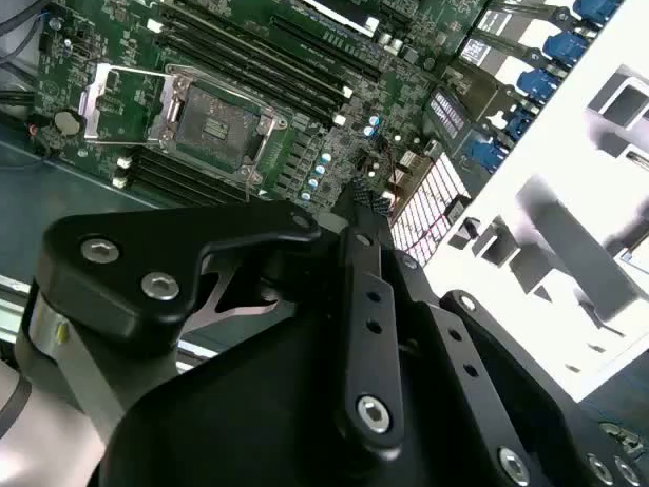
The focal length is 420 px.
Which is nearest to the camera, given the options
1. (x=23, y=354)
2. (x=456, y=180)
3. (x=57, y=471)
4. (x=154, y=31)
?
(x=23, y=354)

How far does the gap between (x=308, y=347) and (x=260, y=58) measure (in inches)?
11.26

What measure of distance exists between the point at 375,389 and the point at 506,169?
0.16 meters

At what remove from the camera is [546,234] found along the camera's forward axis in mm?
383

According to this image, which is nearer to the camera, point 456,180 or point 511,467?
point 511,467

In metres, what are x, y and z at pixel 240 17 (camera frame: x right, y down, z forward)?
(-0.061, -0.165, 0.301)

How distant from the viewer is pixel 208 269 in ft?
0.30

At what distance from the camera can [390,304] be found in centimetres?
9.2

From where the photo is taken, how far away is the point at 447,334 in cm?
9.2

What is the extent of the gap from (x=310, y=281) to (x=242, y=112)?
0.26 meters

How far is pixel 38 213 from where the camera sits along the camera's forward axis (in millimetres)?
309

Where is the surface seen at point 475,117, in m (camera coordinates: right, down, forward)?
(0.084, -0.071, 0.232)

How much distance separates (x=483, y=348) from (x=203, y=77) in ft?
0.98

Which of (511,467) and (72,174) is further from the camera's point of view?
(72,174)

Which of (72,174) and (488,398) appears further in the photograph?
(72,174)

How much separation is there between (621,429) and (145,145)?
2.33 metres

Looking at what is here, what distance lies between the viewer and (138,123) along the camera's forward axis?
34.7 cm

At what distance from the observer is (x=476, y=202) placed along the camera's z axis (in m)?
0.21

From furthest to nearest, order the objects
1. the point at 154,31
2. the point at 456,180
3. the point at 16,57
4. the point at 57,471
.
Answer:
the point at 57,471 > the point at 16,57 > the point at 154,31 > the point at 456,180

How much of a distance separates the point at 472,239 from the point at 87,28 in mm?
315

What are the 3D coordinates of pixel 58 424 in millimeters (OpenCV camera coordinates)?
(-251, 171, 393)

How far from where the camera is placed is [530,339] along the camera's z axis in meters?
0.49

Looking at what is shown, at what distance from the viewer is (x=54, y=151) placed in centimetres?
36.2
